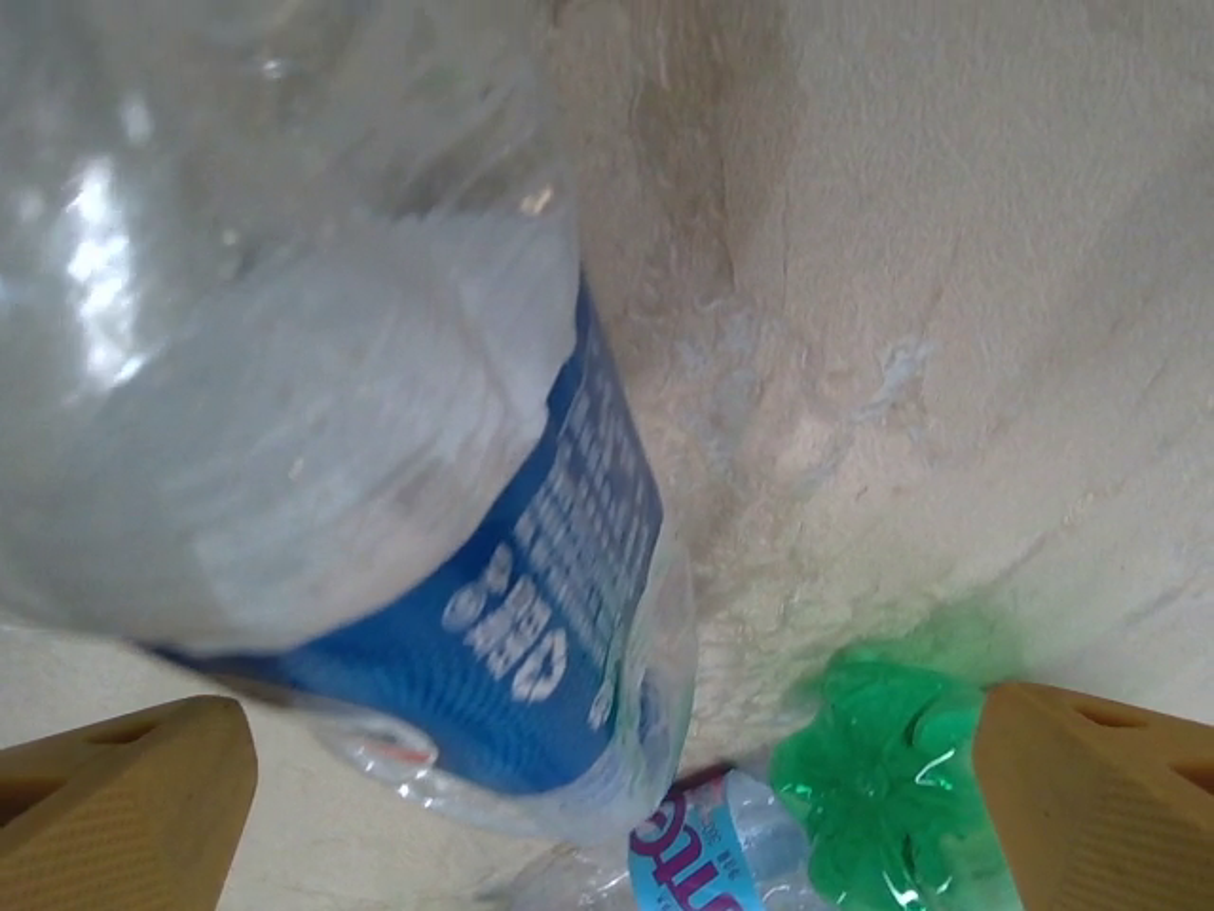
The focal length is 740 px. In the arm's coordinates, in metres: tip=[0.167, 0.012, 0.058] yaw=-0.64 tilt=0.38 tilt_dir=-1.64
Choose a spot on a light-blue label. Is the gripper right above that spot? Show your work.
Light-blue label: pixel (714, 855)
Spot straight below the gripper: (605, 720)
Offset right in the image ~ 0.037 m
Offset up in the image ~ -0.142 m
Image right, in the arm's axes = (cos(yaw), sin(yaw)) = (cos(-0.64), sin(-0.64)) = (0.802, -0.597)
Image up, in the arm's axes = (-sin(yaw), cos(yaw)) = (0.597, 0.802)
Move = offset right * image right + offset up * image up = 0.037 * (0.802, -0.597) + (-0.142) * (0.597, 0.802) = (-0.055, -0.136) m
New position = tip + move = (0.167, 0.012) + (-0.055, -0.136) = (0.112, -0.124) m
Distance to move = sqrt((-0.055)**2 + (-0.136)**2) = 0.147 m
Lined up (within 0.02 m)? 0.147 >= 0.02, so no
